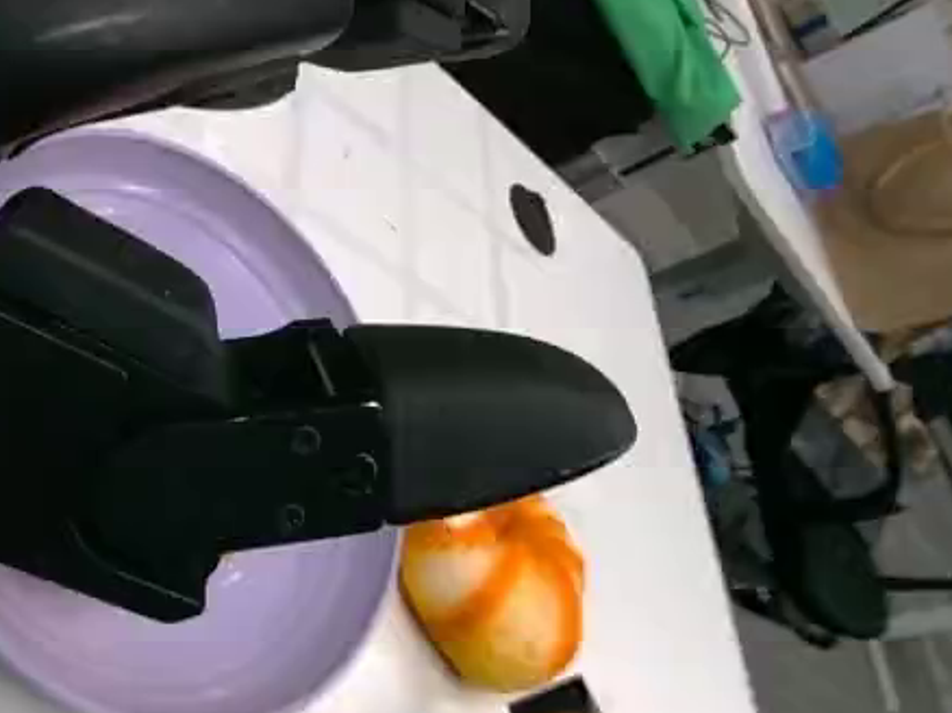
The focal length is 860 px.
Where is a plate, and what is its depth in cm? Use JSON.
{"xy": [185, 648], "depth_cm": 26.4}
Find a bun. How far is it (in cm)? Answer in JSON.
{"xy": [492, 585], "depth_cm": 34.0}
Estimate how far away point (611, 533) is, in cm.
52.5
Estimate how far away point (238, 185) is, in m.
0.338
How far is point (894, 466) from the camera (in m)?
1.407
